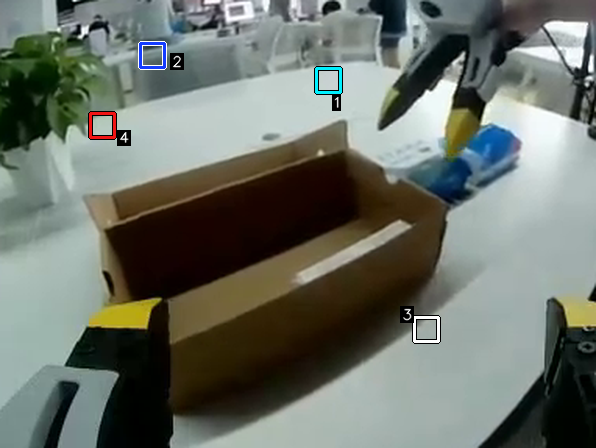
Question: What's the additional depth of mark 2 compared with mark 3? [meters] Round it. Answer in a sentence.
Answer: The extra depth of mark 2 over mark 3 is 0.76 m.

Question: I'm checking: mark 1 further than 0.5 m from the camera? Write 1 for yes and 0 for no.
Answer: 1

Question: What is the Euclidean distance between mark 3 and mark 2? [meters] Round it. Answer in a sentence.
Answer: The vector from mark 3 to mark 2 has a length of 1.23 m.

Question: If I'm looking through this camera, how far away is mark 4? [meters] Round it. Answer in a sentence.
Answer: Mark 4 lies at roughly 0.86 m from the camera.

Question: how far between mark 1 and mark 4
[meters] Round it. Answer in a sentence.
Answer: Going straight from mark 1 to mark 4 covers 0.75 m.

